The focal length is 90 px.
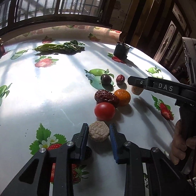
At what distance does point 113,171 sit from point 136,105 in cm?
13.9

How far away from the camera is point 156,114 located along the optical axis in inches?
7.31

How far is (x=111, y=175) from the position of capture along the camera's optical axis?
9.1 centimetres

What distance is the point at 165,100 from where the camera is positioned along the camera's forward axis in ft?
0.77

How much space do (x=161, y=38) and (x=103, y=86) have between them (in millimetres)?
2605

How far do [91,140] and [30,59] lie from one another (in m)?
0.30

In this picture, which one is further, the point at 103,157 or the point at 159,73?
the point at 159,73

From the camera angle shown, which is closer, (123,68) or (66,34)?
(123,68)

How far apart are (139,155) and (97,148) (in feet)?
0.23

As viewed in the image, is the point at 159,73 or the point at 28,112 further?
the point at 159,73

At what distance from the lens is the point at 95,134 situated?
10.8cm

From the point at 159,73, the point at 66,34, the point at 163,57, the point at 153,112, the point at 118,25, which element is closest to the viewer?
the point at 153,112

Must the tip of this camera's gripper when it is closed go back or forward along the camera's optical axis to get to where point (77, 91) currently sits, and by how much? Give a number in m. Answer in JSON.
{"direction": "forward", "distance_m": 0.047}

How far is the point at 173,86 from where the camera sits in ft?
0.26

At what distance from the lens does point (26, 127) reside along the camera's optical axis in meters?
0.11

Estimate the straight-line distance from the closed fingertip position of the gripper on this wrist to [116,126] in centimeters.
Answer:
3.5

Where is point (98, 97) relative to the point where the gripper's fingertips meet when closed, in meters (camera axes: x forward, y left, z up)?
(0.024, 0.000, 0.040)

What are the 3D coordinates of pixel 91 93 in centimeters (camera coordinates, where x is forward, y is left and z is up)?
(18.3, 1.3, 0.9)

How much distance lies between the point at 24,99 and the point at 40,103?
3.9 cm

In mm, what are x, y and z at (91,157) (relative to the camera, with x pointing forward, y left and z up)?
(105, 9, -79)

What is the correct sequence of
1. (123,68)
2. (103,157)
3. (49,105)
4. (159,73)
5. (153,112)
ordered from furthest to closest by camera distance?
(159,73)
(123,68)
(153,112)
(49,105)
(103,157)

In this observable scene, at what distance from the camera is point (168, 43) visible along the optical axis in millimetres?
1808

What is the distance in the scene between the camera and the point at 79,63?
0.25 m

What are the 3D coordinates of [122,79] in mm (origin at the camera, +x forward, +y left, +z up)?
(215, -58, 46)

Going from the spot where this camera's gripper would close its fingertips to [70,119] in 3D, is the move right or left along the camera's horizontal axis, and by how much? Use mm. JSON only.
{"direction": "left", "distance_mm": 43}

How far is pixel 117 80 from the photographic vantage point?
215 mm

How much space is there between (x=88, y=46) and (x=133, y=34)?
3.621 feet
